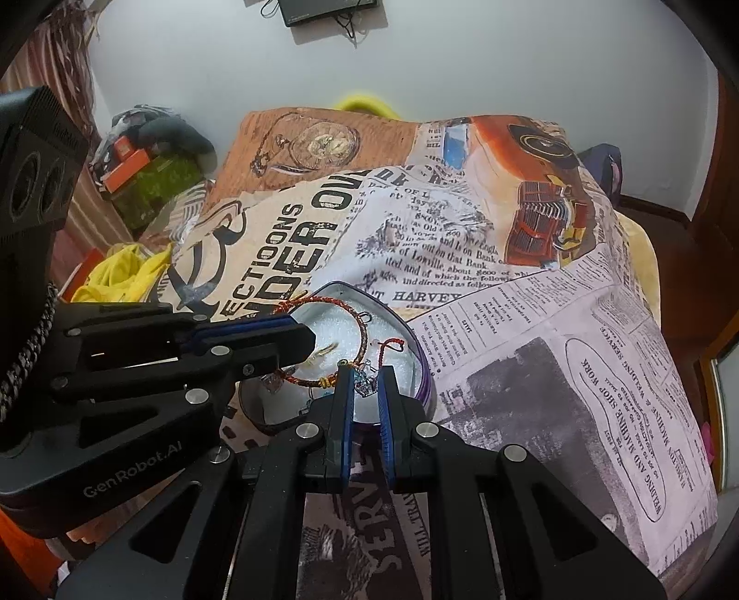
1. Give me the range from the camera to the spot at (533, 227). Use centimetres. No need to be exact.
23 centimetres
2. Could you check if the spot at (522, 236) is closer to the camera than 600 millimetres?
yes
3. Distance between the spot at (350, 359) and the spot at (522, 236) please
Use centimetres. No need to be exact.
20 centimetres
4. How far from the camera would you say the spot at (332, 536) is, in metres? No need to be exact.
0.10 metres
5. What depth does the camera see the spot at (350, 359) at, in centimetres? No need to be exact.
15 centimetres
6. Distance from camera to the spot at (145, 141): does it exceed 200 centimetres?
no
